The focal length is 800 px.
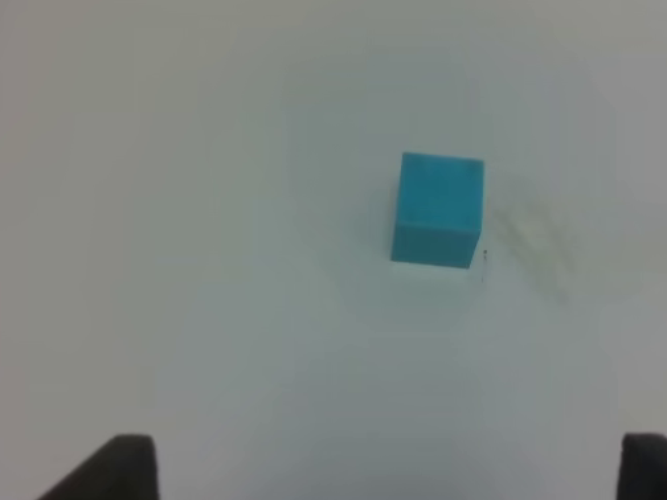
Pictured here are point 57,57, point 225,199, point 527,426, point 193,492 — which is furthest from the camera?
point 57,57

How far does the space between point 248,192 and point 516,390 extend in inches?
6.57

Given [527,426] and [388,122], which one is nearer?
[527,426]

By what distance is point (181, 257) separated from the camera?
0.401m

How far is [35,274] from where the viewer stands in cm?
39.9

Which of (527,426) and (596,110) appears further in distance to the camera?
(596,110)

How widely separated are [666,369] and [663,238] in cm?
6.9

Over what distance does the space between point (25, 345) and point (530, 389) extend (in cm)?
23.5

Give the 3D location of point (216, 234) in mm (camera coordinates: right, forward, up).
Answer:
(-59, 406, 8)

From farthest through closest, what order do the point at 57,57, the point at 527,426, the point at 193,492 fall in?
the point at 57,57 → the point at 527,426 → the point at 193,492

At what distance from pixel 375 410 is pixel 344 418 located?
0.57 inches

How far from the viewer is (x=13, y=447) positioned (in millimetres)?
364

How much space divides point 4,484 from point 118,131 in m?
0.183

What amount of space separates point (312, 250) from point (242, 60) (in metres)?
0.124

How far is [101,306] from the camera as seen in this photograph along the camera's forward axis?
391 mm

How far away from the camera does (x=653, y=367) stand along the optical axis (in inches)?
14.61

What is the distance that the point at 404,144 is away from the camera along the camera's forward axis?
1.397ft

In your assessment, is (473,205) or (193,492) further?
(473,205)

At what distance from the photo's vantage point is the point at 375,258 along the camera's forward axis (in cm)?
39.8

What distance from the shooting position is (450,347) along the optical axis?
1.240 feet

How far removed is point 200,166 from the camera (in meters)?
0.423

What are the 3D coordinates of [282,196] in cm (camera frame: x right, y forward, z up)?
(-2.6, 41.4, 2.8)

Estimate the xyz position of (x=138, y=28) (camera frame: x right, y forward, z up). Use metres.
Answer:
(-0.109, 0.463, 0.124)
